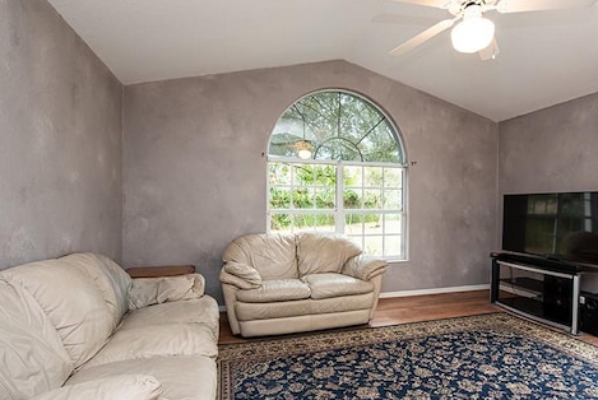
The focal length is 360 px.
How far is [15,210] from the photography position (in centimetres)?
217

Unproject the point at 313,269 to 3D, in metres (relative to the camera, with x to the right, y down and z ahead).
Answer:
(0.17, 0.78, 4.04)

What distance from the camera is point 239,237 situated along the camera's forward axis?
411 cm

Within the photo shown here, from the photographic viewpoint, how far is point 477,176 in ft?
16.5

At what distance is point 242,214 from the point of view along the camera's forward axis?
170 inches

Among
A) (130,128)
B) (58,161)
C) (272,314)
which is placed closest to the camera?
(58,161)

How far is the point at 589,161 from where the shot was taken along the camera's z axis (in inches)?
148

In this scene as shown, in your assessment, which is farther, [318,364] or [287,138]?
[287,138]

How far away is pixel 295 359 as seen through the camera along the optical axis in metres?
2.85

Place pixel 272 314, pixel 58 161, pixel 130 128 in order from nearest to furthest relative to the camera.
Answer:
pixel 58 161 → pixel 272 314 → pixel 130 128

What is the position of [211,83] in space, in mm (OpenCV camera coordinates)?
(-983, -1329, 4261)

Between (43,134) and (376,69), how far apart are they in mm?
3626

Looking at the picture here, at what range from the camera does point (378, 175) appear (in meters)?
4.81

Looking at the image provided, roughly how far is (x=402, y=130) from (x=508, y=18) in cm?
197

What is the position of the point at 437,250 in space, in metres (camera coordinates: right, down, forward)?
(1.95, 0.71, 4.86)

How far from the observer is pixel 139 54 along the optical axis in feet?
11.2

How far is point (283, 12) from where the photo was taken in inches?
119

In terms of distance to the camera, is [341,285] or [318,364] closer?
[318,364]

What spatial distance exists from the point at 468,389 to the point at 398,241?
106 inches

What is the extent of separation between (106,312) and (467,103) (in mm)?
4749

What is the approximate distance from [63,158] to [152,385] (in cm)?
212

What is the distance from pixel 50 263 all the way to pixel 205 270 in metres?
2.14
